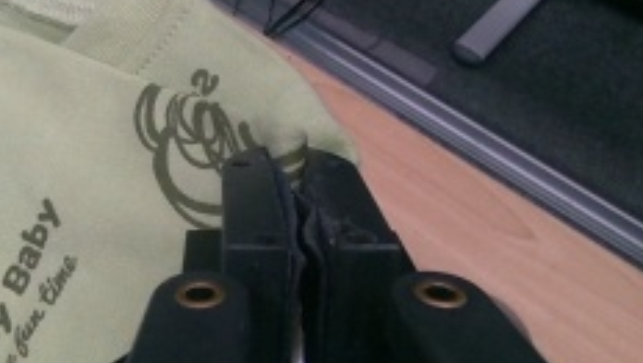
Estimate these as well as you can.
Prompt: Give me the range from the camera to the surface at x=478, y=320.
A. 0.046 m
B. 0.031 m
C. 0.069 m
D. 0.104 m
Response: C. 0.069 m

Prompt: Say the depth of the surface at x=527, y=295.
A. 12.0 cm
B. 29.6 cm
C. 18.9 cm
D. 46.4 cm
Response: B. 29.6 cm

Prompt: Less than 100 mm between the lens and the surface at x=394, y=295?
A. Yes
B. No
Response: A. Yes

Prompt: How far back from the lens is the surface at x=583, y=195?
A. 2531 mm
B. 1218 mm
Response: B. 1218 mm

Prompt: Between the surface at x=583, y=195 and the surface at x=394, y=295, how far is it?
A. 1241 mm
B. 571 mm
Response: A. 1241 mm

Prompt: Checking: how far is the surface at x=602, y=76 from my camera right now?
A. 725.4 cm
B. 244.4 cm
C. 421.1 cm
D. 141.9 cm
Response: D. 141.9 cm

